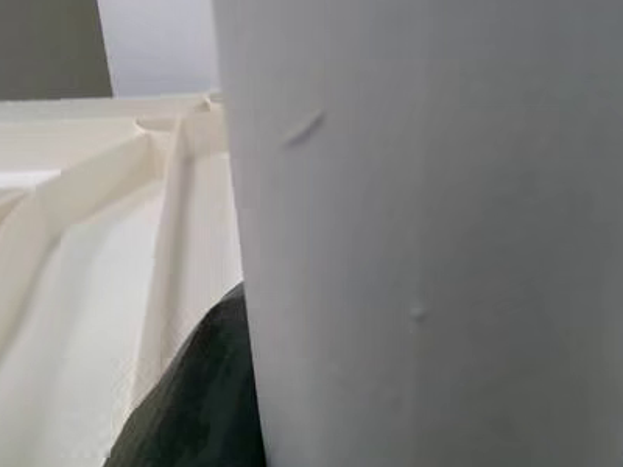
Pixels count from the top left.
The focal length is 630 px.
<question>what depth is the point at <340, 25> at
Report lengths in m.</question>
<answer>Roughly 0.050 m.</answer>
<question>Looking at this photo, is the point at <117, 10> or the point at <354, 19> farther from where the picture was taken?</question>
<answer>The point at <117, 10>.</answer>
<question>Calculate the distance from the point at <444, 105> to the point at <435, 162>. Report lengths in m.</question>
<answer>Roughly 0.005 m.</answer>
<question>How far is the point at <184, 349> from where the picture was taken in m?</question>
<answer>Roughly 0.071 m.</answer>
